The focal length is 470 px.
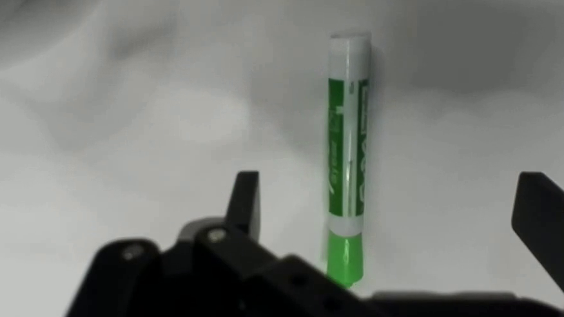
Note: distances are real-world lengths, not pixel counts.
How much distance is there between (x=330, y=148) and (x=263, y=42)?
2.34 inches

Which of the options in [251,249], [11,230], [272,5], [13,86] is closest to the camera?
[251,249]

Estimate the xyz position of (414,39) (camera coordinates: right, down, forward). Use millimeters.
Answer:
(61, -55, 214)

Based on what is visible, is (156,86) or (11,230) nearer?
(156,86)

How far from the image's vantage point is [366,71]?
0.701 ft

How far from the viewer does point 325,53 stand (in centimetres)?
21.9

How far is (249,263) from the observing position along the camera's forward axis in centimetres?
10.3

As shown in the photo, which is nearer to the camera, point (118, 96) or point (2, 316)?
point (118, 96)

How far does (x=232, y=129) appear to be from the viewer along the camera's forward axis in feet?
0.77

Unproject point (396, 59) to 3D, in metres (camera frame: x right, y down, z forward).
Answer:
(0.053, -0.046, 0.217)

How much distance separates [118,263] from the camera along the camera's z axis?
0.11m

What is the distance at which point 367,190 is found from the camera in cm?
23.8

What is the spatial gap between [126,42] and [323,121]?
0.10 m

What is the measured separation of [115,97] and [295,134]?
90 mm

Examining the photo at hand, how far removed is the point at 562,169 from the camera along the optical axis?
0.23 m

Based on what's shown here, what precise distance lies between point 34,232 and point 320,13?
7.42 inches

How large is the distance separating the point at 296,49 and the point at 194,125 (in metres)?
0.06

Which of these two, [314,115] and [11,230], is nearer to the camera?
[314,115]

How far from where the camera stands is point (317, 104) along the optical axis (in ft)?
0.74

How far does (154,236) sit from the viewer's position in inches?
10.00

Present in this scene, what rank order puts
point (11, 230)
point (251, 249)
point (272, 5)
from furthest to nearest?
point (11, 230), point (272, 5), point (251, 249)

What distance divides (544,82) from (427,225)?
89 mm

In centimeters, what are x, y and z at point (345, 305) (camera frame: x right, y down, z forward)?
(1.1, 2.6, 8.5)
